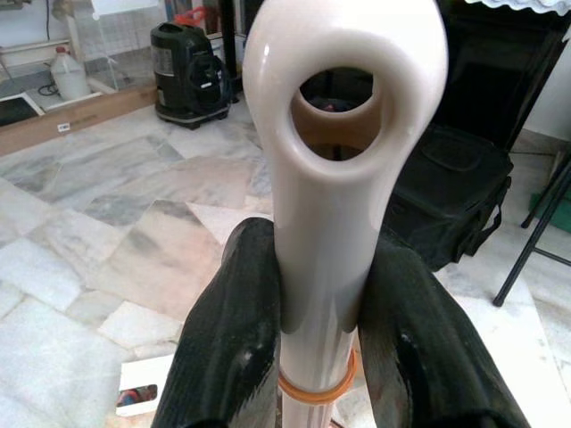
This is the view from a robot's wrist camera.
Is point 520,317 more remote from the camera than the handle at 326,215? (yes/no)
Yes
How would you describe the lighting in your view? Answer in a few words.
Bright, with some dark background areas.
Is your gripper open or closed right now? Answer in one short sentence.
It is partly closed, with its dark fingers on either side of a pale, glossy object.
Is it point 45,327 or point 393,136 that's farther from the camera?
point 45,327
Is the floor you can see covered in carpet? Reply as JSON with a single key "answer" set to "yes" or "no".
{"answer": "no"}
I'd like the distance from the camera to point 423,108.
Roughly 6.0 cm.
